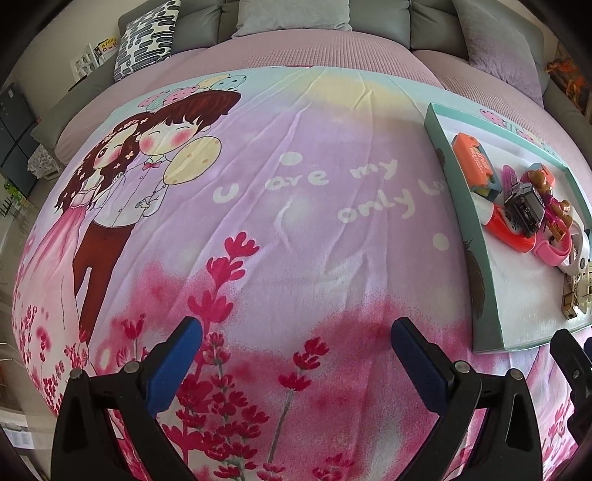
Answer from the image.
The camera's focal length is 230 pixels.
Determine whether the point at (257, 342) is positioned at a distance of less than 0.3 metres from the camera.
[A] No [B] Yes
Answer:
[B] Yes
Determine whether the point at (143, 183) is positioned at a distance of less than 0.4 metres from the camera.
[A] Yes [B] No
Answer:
[A] Yes
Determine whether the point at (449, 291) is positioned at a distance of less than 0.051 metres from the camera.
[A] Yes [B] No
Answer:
[B] No
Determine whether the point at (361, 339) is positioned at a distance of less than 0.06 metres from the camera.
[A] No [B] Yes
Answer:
[A] No
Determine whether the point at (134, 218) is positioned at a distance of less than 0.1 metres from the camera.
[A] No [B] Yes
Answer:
[A] No
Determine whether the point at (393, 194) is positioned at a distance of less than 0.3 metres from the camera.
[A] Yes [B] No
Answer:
[A] Yes
